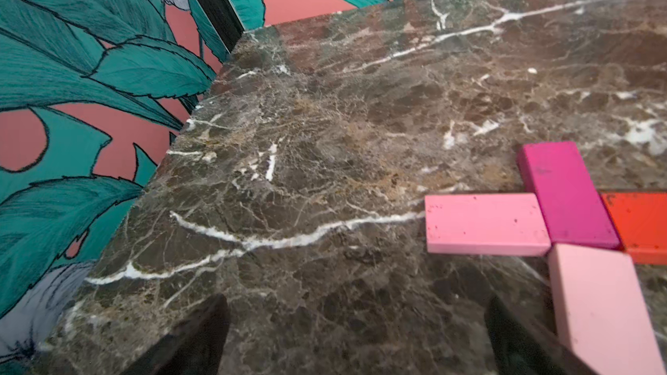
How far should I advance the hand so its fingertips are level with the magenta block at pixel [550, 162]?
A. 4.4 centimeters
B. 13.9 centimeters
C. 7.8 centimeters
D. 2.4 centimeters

C

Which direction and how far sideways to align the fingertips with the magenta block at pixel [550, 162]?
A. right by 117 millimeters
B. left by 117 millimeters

A

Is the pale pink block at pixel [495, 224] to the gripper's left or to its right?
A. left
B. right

B

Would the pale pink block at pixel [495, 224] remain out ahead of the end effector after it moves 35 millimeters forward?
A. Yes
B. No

A

